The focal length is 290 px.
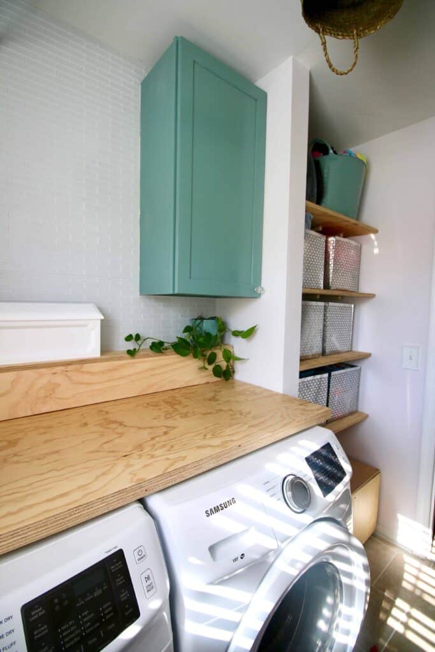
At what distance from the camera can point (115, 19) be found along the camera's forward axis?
1.11 m

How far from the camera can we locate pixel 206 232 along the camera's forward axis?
46.3 inches

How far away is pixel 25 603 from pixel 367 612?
1622 mm

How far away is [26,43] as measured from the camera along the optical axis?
109 cm

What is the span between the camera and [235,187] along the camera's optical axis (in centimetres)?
126

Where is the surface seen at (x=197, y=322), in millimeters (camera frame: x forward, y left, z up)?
(1498, 102, 18)

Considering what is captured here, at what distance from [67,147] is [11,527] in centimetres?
130

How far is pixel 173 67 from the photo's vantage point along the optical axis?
109 cm

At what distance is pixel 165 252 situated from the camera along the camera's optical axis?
1154 millimetres

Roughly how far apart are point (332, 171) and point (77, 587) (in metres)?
1.87

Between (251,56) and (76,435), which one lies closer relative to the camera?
(76,435)

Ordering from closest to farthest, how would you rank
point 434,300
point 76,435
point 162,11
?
point 76,435, point 162,11, point 434,300

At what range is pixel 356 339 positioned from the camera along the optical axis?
6.38 ft

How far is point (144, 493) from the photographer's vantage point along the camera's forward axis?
0.65 m

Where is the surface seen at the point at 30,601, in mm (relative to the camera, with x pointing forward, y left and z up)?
(455, 293, -433)

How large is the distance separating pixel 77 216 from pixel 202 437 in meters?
1.03

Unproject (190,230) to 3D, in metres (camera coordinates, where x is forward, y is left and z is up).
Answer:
(1.13, 0.11, 0.37)

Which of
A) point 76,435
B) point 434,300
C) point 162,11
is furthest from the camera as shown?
point 434,300

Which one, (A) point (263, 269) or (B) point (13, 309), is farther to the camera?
(A) point (263, 269)

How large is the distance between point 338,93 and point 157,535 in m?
1.94

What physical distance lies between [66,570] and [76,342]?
757 mm

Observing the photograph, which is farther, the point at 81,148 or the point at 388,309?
the point at 388,309

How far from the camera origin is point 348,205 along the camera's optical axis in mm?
1649
